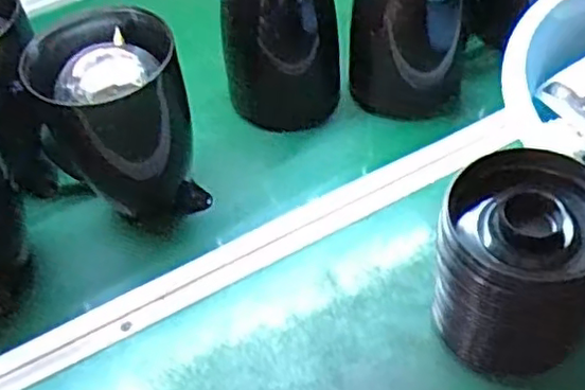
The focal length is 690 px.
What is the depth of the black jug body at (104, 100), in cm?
65.1
